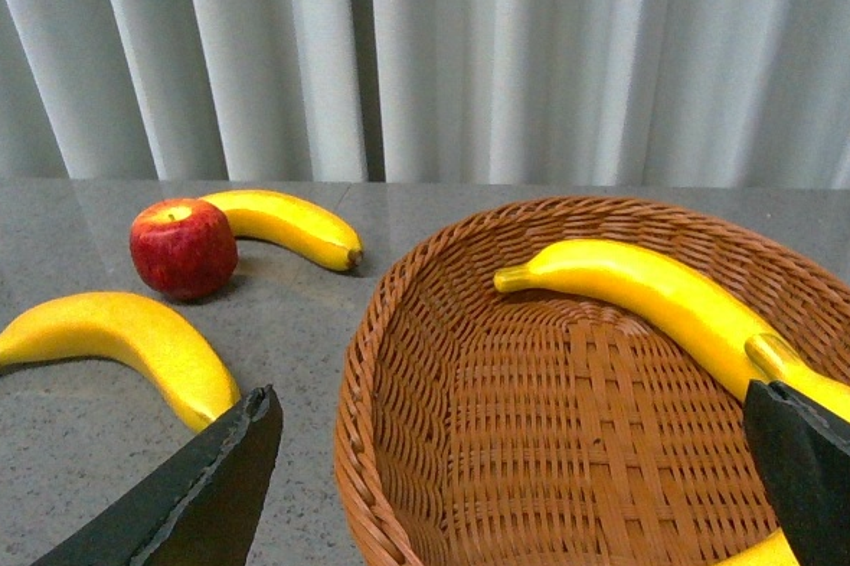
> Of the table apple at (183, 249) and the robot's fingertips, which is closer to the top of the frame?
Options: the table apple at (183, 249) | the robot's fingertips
the table apple at (183, 249)
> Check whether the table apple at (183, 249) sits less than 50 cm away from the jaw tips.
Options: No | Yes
Yes
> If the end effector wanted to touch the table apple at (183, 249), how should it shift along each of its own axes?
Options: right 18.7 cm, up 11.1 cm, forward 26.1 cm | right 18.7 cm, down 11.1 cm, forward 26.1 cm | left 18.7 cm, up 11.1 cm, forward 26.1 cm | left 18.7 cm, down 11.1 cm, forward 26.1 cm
left 18.7 cm, down 11.1 cm, forward 26.1 cm
